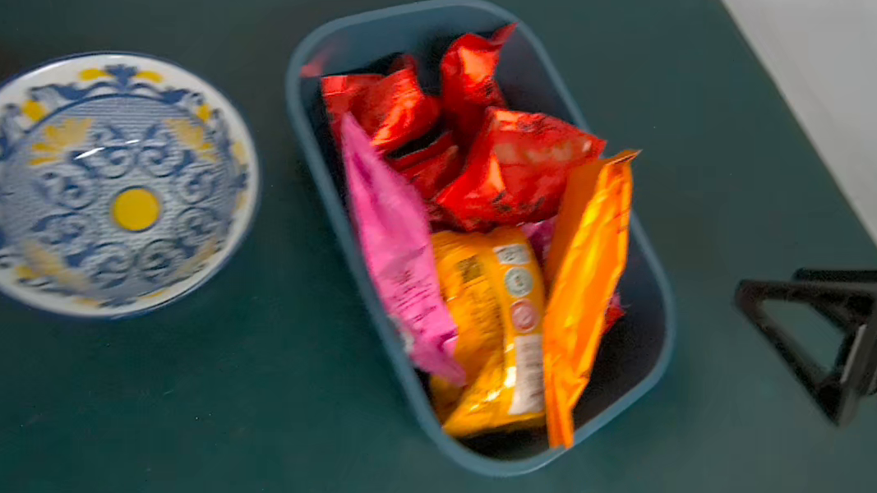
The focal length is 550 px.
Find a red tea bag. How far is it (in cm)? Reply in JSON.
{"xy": [528, 149], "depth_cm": 29.9}
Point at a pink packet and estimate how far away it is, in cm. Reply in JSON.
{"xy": [385, 201], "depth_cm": 26.2}
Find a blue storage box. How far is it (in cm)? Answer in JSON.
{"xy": [418, 29], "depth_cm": 32.8}
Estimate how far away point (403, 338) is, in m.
0.249
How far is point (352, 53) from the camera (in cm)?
31.4
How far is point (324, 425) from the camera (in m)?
0.292
